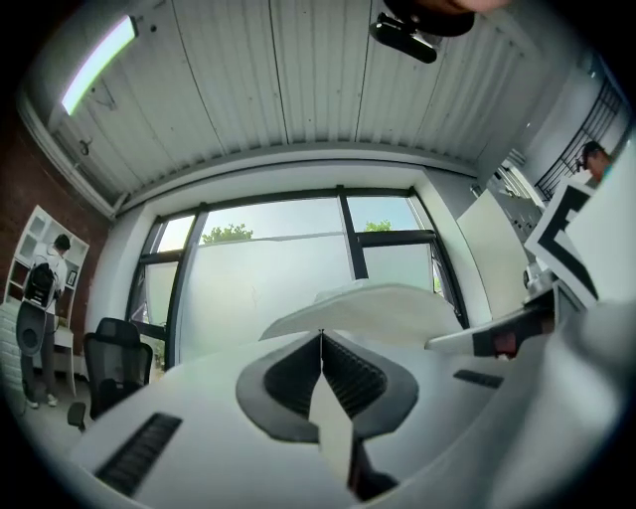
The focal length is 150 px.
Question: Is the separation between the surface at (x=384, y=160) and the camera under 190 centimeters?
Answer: yes

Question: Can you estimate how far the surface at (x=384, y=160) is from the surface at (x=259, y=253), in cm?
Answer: 159.1 centimeters

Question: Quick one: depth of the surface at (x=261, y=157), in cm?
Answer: 125.5 centimeters

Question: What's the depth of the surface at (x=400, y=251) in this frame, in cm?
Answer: 131.0 centimeters

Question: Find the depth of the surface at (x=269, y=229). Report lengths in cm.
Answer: 141.5 centimeters

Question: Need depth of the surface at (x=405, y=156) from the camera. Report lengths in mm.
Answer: 1321 millimeters

